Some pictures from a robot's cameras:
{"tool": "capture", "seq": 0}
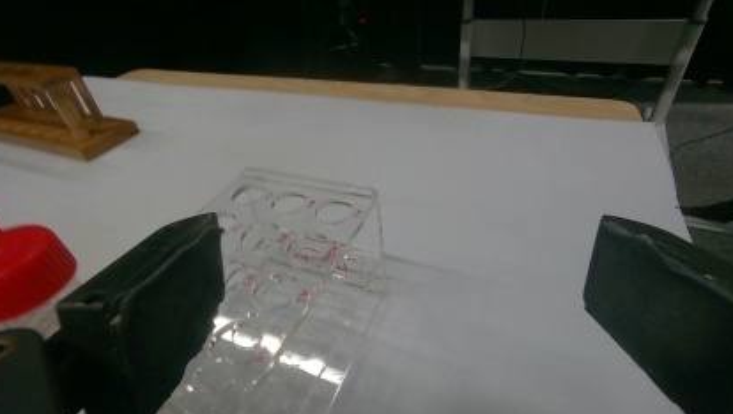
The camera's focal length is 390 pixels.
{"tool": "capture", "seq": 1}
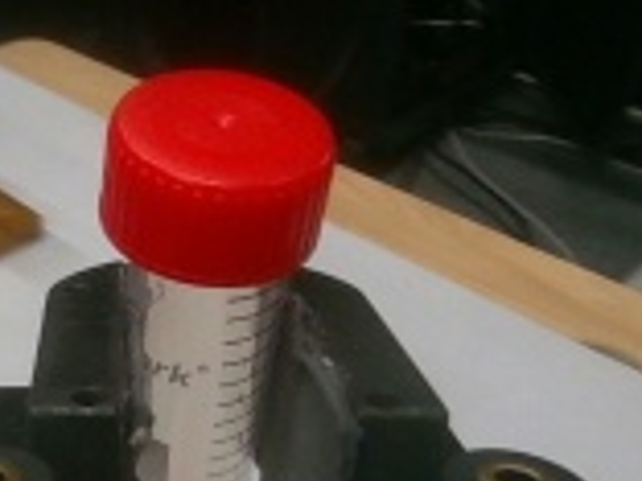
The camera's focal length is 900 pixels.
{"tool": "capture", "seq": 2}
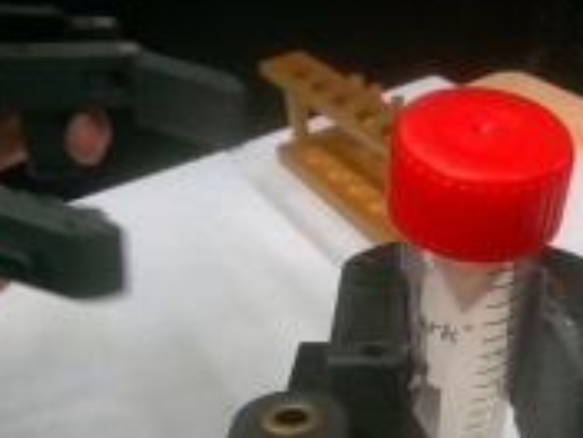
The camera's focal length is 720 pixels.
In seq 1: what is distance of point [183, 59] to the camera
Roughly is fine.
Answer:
about 1.82m
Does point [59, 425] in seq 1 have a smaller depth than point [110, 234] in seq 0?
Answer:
yes
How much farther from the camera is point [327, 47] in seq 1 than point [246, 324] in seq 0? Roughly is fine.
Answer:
1.55m
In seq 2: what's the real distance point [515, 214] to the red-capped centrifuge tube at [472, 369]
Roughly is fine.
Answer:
about 0.02m
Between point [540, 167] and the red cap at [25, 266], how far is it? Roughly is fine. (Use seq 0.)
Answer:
about 0.31m
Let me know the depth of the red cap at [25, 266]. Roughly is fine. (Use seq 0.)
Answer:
about 0.08m
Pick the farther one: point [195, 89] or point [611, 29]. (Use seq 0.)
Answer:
point [611, 29]
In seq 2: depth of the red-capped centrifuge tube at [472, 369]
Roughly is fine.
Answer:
about 0.08m
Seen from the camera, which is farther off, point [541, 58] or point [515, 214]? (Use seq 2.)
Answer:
point [541, 58]
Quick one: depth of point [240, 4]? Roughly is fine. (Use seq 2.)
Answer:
about 1.24m
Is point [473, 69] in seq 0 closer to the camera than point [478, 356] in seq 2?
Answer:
no
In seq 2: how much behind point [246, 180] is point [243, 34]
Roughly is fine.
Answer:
about 0.67m
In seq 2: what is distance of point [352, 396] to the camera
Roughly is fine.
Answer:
about 0.07m
